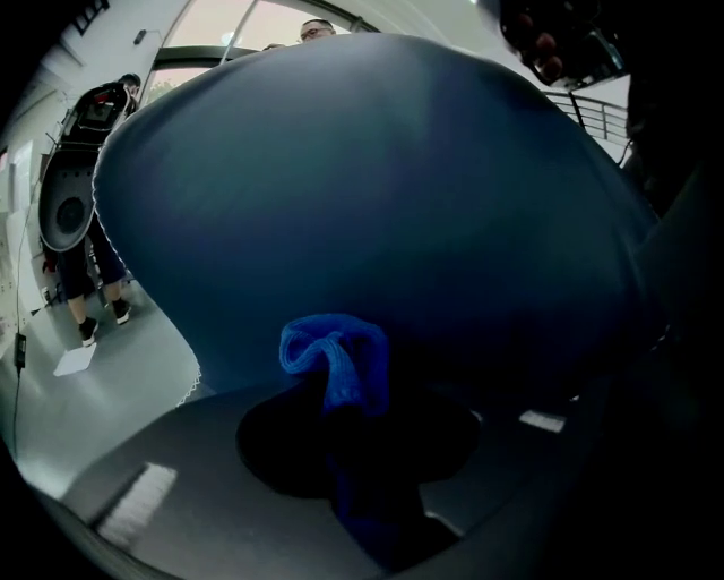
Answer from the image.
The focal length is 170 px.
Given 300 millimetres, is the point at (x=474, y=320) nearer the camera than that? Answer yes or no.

Yes.

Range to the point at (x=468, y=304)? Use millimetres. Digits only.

112

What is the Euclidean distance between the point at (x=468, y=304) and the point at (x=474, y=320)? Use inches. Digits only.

0.6

